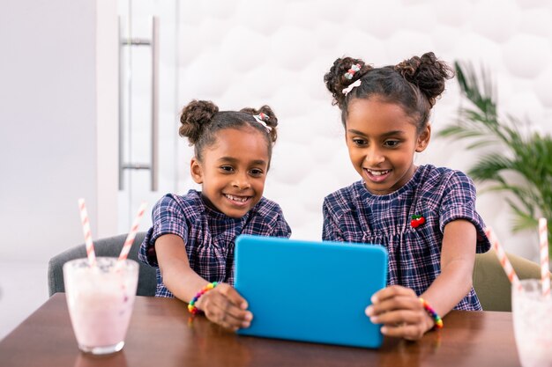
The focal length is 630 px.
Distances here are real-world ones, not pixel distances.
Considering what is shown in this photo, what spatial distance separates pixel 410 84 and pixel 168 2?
6.93ft

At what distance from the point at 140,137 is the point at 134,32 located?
538mm

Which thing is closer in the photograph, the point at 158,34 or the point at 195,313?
the point at 195,313

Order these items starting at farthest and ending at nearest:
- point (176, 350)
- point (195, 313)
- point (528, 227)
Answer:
point (528, 227) → point (195, 313) → point (176, 350)

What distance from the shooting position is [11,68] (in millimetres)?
2506

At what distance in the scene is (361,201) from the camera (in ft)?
5.68

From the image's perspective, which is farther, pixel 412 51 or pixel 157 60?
pixel 412 51

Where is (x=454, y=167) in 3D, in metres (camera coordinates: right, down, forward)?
(0.97, -0.09, 3.43)

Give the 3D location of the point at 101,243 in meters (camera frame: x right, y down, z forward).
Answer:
(-0.46, 0.16, 1.66)

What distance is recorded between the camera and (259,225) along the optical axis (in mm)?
1706

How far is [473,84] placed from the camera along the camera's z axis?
3.28 metres

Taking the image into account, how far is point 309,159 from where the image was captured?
351 centimetres

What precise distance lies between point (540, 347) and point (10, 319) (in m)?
1.97

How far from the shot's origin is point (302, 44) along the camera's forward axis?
3453 millimetres

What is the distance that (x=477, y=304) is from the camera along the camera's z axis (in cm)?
156

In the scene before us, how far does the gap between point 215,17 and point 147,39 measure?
0.82 m

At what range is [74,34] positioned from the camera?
251 centimetres

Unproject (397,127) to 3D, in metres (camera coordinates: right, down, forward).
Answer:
(0.29, -0.14, 1.53)

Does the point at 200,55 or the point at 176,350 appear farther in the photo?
the point at 200,55

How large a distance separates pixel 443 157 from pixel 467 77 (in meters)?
0.44

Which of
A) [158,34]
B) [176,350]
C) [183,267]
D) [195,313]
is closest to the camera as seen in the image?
[176,350]

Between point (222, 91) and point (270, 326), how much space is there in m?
2.65

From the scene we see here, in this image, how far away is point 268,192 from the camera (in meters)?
3.59
